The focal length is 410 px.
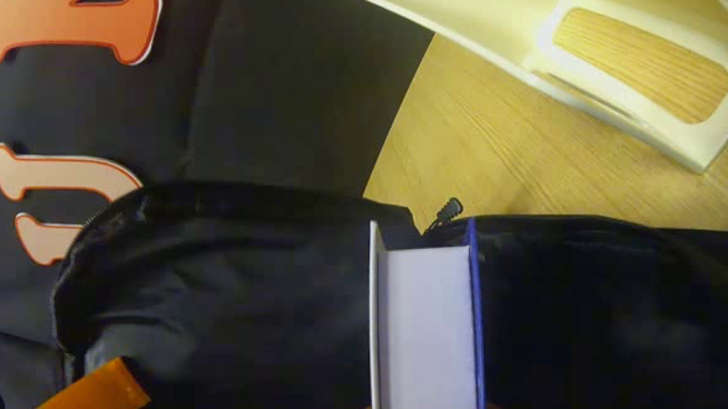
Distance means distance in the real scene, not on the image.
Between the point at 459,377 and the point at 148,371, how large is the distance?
12.6 cm

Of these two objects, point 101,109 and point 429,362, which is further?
point 101,109

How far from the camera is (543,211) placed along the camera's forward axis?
28.4cm

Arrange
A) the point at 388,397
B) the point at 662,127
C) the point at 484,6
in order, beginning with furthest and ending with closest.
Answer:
the point at 484,6 → the point at 662,127 → the point at 388,397

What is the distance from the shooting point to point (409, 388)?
108 mm

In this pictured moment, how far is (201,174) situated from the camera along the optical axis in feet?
1.946

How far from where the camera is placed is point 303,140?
616 mm

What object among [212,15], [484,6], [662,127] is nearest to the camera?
[662,127]

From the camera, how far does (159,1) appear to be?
0.380m

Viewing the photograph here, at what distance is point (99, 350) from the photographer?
134 mm

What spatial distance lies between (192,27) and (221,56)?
63 mm

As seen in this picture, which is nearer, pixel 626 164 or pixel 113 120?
pixel 626 164

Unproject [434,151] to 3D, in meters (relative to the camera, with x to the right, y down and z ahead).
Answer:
(0.085, -0.074, 0.480)

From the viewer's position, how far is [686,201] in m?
0.168

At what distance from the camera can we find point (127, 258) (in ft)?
0.479

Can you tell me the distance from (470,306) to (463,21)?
271 mm

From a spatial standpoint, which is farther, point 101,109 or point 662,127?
point 101,109

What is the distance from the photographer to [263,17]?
17.72 inches

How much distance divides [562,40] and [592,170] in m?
0.143

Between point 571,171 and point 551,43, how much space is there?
140 mm

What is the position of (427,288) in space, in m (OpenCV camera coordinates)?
(0.020, 0.030, 0.124)

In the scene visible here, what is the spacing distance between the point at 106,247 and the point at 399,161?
0.479 m

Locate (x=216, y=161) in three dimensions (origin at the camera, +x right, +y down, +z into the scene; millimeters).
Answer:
(-229, -79, 588)
